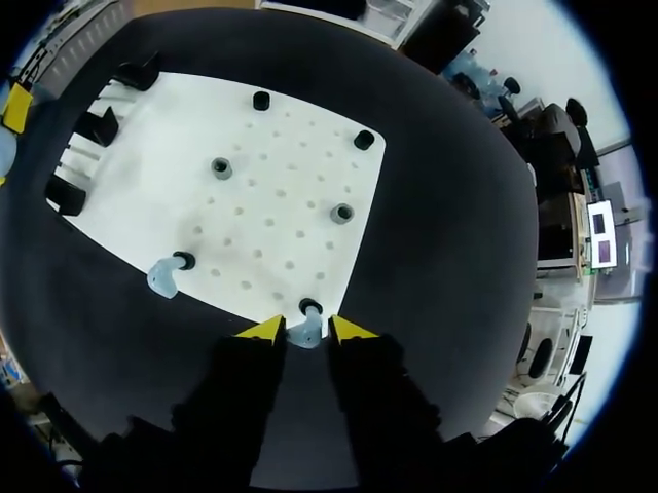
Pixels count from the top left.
The earbud at (306,336) vs point (296,288): is the first one nearer the camera? Reply YES or NO.
YES
Estimate the distance from the camera to point (359,222). Use millimeters.
~145 millimeters
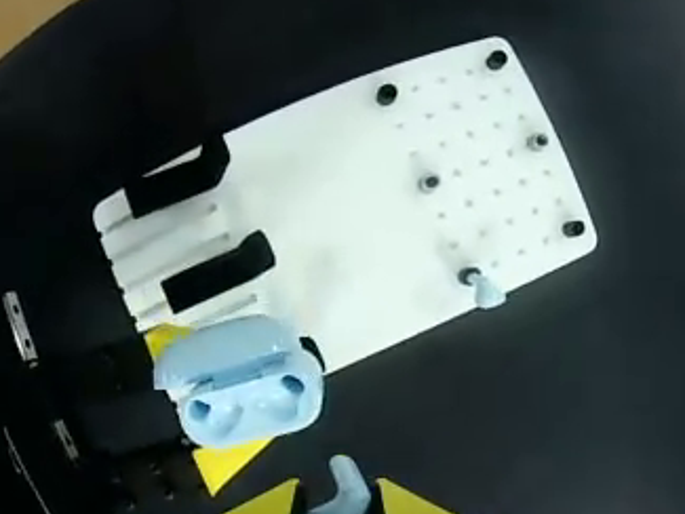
Estimate the distance from the camera to point (3,361). Use millimeters.
~258 millimeters
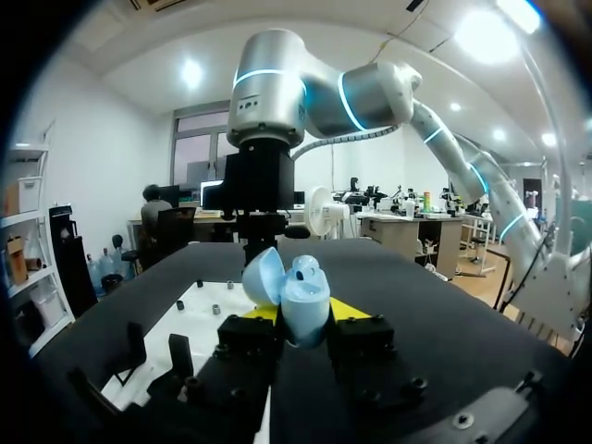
Estimate the distance from the camera to point (165,124). Use millimeters.
~2350 millimeters
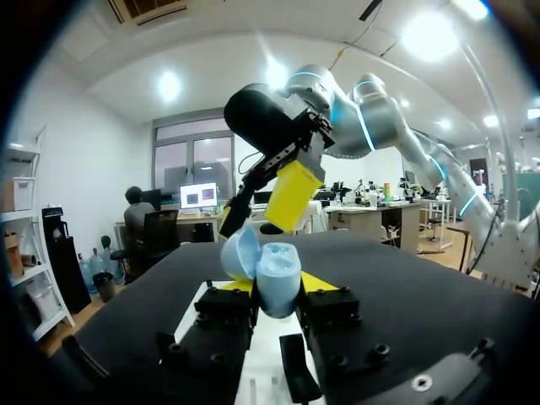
Estimate the distance from the camera to the light blue rounded earbud case at (278,278). Use millimeters.
~101 millimeters
